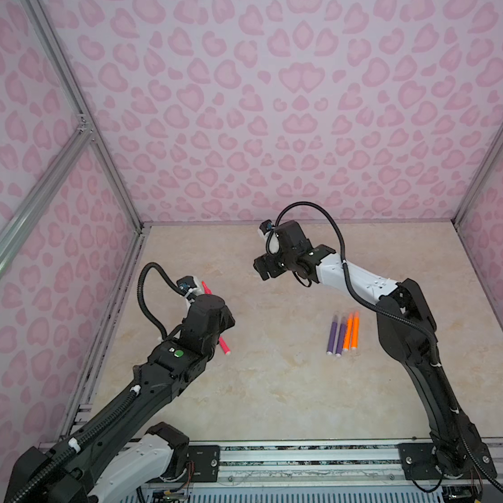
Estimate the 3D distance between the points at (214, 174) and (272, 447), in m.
0.805
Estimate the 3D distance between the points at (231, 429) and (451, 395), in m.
0.493
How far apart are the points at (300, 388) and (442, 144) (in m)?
0.832
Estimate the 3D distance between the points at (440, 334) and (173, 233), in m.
0.931
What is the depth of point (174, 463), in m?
0.655
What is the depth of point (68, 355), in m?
0.888
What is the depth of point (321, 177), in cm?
112.3
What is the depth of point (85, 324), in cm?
96.2
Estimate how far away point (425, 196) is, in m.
1.189
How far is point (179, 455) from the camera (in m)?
0.653
